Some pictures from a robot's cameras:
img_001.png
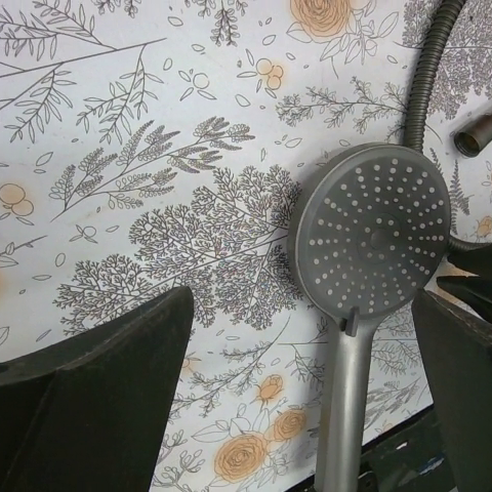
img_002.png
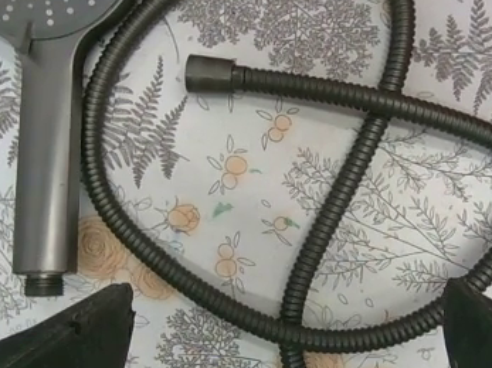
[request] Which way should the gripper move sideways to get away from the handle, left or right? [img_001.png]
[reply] Left.
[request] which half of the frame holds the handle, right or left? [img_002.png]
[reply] Left.
